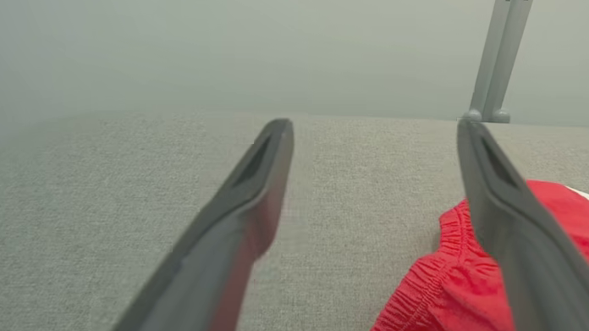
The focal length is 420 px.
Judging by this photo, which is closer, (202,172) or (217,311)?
(217,311)

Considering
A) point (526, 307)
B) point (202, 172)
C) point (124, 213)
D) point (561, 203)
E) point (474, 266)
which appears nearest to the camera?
point (526, 307)

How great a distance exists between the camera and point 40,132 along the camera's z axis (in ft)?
1.564

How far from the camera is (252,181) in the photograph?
0.288 feet

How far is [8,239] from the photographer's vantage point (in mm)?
334

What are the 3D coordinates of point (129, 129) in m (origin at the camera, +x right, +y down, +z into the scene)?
(-0.171, -0.039, 0.465)

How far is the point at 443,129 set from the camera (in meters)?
0.471

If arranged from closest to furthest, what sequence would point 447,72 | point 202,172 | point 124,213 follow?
point 124,213, point 202,172, point 447,72

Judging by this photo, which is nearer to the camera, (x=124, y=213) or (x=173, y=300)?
(x=173, y=300)

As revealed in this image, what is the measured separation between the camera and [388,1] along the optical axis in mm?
674

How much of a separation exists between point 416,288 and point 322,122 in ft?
0.944

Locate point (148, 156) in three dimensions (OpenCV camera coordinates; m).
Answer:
(-0.134, -0.010, 0.415)

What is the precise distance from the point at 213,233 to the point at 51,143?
434mm

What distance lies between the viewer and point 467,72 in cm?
73.4

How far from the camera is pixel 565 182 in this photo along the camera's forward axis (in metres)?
0.367

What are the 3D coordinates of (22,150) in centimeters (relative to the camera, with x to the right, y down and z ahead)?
(-26.3, -1.7, 44.3)

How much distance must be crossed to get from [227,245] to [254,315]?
0.685ft

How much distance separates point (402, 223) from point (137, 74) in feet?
2.060

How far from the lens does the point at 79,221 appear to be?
13.57 inches

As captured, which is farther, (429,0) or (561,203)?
(429,0)

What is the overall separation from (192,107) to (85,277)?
1.809 feet

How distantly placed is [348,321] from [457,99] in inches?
24.47

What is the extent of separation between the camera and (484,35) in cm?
69.4
